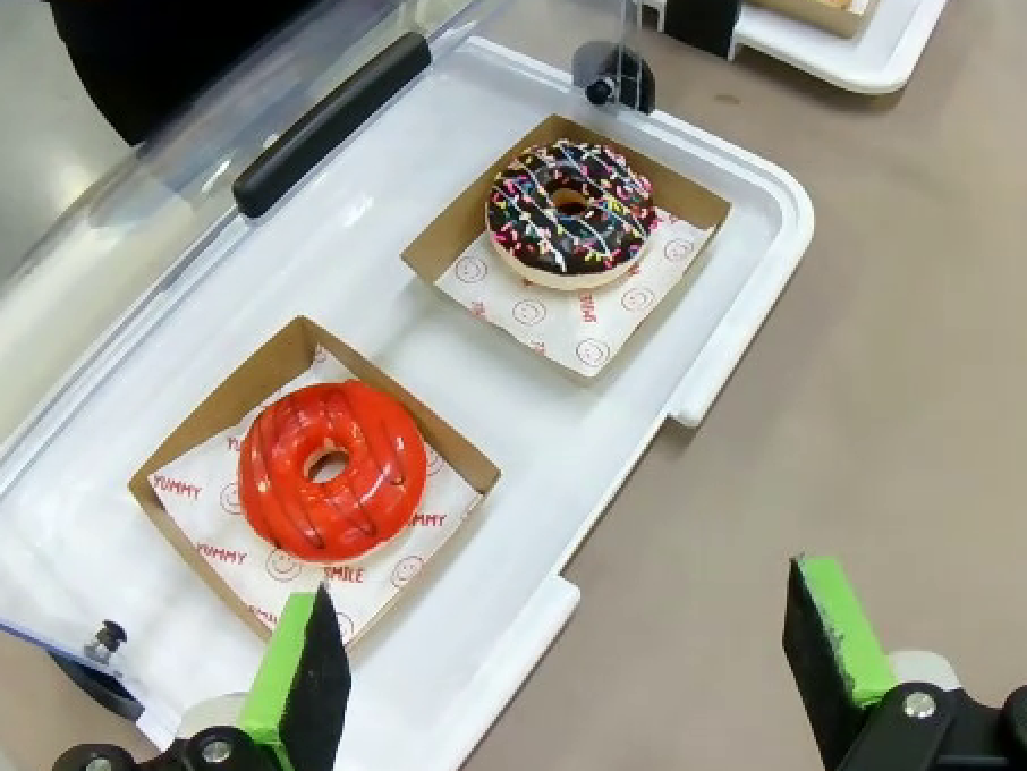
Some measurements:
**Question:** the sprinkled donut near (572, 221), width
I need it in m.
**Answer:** about 0.091 metres

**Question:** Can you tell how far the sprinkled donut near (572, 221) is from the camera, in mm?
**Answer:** about 443 millimetres

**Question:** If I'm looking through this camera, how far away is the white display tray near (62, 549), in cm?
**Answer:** about 37.8 centimetres

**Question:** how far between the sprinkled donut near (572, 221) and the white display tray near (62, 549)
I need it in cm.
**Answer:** about 33.2 centimetres

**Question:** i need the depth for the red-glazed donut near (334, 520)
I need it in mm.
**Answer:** about 359 millimetres

